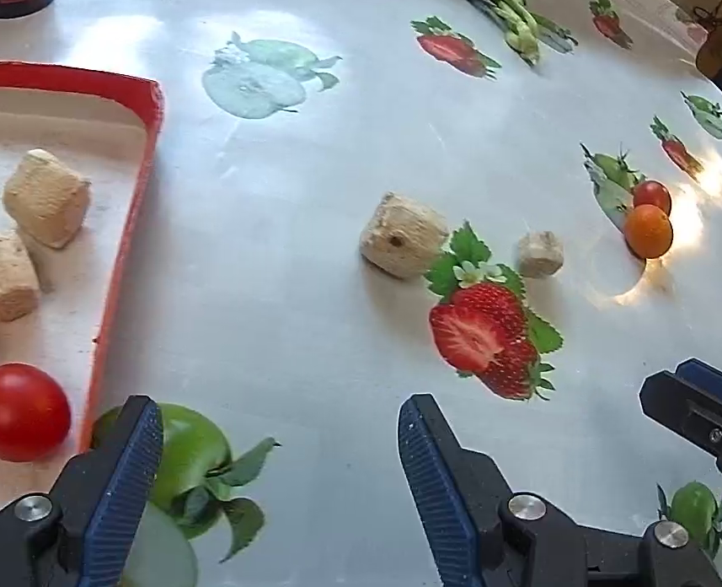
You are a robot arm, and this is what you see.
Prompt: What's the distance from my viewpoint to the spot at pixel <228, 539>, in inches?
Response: Depth: 6.1 in.

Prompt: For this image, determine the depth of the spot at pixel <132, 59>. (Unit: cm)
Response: 26.8 cm.

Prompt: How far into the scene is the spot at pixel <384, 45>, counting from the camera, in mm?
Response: Depth: 354 mm.

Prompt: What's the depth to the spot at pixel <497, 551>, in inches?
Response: Looks like 2.9 in.

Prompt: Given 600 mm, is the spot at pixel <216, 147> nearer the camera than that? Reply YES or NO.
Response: YES

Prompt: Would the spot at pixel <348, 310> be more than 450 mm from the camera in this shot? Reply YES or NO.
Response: NO

